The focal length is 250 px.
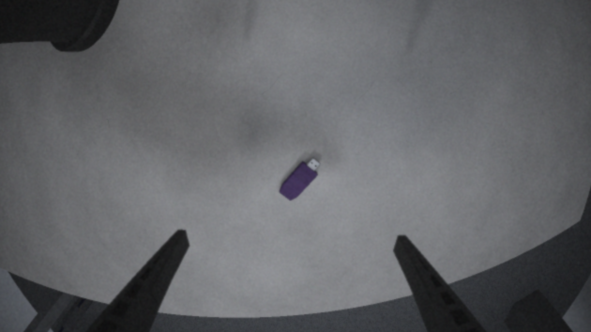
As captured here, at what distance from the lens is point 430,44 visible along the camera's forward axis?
0.496 feet

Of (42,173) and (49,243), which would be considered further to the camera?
(49,243)

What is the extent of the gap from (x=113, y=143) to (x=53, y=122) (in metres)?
0.097

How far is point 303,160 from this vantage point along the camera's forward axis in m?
0.182

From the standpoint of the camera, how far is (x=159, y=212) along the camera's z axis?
0.653 ft

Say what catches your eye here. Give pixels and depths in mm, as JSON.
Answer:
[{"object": "plug", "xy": [299, 179], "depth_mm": 181}]

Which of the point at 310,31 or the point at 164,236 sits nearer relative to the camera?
the point at 310,31

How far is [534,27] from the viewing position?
135mm

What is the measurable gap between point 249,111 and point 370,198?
0.378 feet

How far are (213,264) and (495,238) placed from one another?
1.016 feet

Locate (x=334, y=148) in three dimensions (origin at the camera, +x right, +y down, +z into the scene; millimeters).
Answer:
(28, -13, 179)

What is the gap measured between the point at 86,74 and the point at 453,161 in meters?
0.330

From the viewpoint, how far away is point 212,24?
149 millimetres

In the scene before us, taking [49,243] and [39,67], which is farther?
[49,243]

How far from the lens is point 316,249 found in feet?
0.687

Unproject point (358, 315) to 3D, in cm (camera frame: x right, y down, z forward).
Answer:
(40.8, 96.8, 137.4)

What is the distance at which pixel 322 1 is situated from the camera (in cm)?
14.4

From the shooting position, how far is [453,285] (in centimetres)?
131.7
